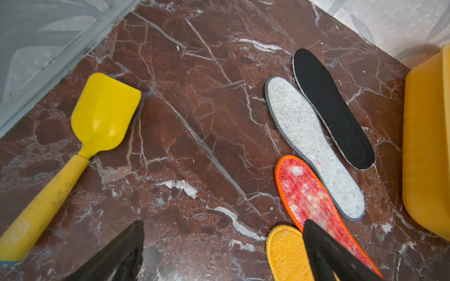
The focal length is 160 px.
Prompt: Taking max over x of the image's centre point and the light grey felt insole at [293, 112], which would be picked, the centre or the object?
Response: the object

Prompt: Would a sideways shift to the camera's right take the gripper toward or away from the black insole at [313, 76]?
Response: toward

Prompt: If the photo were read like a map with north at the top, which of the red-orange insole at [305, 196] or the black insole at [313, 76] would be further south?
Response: the red-orange insole

